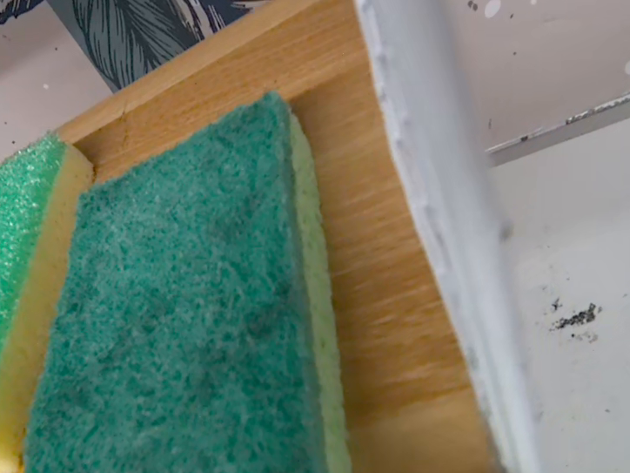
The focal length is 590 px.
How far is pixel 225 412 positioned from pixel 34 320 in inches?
3.64

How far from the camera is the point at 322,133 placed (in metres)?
0.172

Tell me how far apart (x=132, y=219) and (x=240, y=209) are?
0.034 metres

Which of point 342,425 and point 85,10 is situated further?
point 85,10

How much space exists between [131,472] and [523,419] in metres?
0.069

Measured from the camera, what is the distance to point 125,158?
21.6cm

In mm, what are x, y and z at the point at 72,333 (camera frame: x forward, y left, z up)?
(133, 59, -22)

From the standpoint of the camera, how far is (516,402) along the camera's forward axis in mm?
95

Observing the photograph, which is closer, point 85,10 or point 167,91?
point 167,91

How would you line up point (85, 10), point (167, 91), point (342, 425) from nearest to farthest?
1. point (342, 425)
2. point (167, 91)
3. point (85, 10)

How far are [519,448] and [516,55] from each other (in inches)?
16.80

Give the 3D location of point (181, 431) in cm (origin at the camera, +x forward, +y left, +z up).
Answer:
(10.4, 2.5, -3.4)

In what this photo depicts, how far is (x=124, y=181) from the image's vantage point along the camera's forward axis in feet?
0.529

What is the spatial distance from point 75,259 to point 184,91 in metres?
0.095

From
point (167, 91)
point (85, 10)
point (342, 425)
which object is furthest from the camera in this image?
point (85, 10)

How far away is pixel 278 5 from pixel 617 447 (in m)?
0.278

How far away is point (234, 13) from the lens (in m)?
0.443

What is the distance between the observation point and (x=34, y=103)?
0.471 m

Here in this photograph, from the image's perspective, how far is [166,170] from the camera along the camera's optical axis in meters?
0.154

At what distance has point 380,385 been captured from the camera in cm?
11.7

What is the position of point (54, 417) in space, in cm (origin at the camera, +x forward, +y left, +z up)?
(11.9, 5.8, -3.7)

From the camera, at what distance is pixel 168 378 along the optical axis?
11.3cm
